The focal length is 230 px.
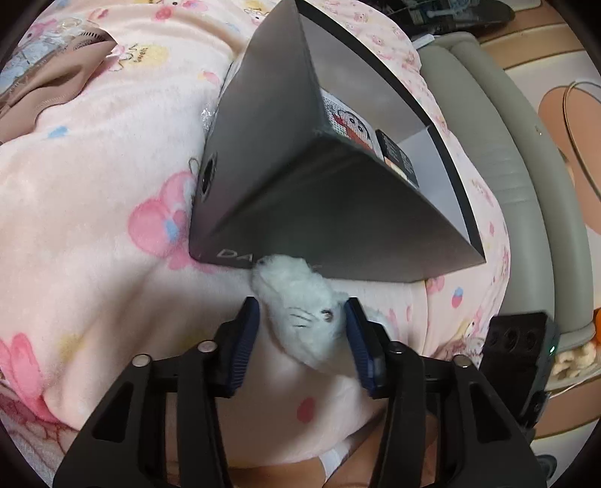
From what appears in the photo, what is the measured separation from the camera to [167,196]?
0.355ft

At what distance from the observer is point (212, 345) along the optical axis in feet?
0.251

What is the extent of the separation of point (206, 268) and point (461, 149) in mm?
723

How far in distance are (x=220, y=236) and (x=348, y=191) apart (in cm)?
5.2

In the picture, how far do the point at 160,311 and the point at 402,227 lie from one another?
11.8 cm

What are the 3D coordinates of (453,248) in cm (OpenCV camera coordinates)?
(10.7, 0.1, 13.5)

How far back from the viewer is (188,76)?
0.444 feet

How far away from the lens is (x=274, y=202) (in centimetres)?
6.8

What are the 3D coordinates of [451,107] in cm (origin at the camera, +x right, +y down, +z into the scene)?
(63.4, -58.1, 67.0)

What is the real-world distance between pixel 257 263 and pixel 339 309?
5.1 centimetres

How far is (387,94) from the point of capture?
0.798ft

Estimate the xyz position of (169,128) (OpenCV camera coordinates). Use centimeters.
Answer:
(-8.3, -7.6, 11.7)

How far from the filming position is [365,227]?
93 mm

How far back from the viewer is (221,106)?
0.127 meters

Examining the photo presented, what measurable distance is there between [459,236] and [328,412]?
0.484 ft

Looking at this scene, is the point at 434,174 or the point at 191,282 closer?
the point at 191,282

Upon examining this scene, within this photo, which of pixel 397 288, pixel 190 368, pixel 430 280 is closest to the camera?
pixel 190 368

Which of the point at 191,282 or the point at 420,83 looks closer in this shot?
the point at 191,282

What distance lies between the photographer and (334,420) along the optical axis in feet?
0.452

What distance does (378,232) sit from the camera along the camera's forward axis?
0.326 feet

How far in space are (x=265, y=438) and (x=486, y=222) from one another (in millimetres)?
538

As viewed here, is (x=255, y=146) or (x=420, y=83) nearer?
(x=255, y=146)

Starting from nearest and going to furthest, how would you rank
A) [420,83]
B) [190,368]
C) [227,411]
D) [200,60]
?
[190,368]
[227,411]
[200,60]
[420,83]
